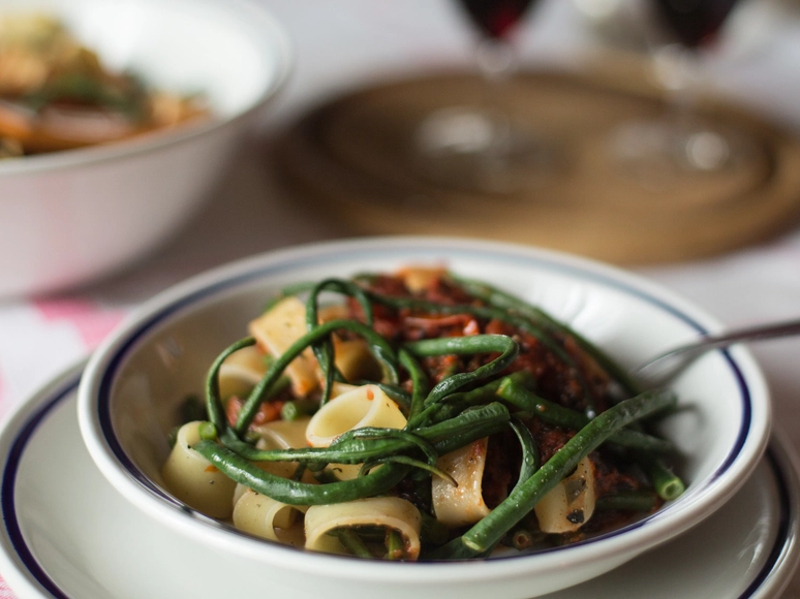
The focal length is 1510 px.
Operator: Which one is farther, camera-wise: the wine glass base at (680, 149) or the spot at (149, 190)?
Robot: The wine glass base at (680, 149).
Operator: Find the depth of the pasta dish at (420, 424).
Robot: Approx. 47.6 centimetres.
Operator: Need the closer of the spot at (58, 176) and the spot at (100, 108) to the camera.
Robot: The spot at (58, 176).
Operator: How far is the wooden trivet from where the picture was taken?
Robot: Approx. 74.1 centimetres.
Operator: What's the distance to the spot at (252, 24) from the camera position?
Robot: Approx. 74.4 centimetres.
